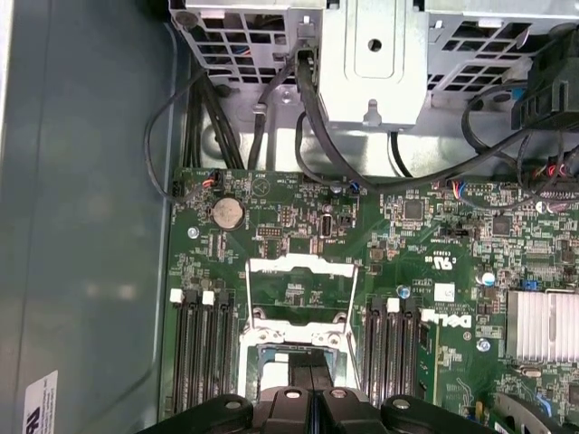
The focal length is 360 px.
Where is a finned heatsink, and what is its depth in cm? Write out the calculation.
Position in the image: (544, 320)
Opposite edges: (542, 361), (544, 293)
Span in pixels = √((544 - 542)² + (361 - 293)²) = 68 px
True span ≈ 4.2 cm
Distance = focal length · true span / span in pixels = 360 · 4.2 / 68 = 22.2 cm
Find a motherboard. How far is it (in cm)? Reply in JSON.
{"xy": [427, 296], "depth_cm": 23.5}
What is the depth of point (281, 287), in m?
0.24
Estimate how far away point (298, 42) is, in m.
0.19
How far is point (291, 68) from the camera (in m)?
0.22
